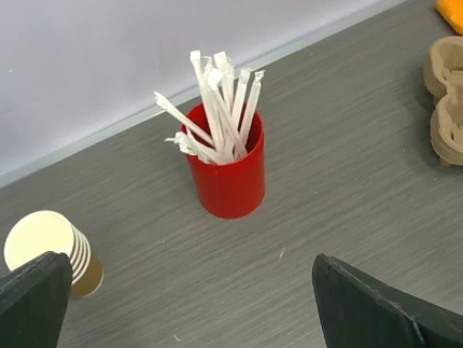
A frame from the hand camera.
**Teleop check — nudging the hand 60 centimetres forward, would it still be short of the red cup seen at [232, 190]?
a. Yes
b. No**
b

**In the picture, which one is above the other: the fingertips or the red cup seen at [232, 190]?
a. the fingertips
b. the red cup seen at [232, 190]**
b

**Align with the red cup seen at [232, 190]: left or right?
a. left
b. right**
b

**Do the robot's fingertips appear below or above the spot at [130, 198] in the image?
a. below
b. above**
a

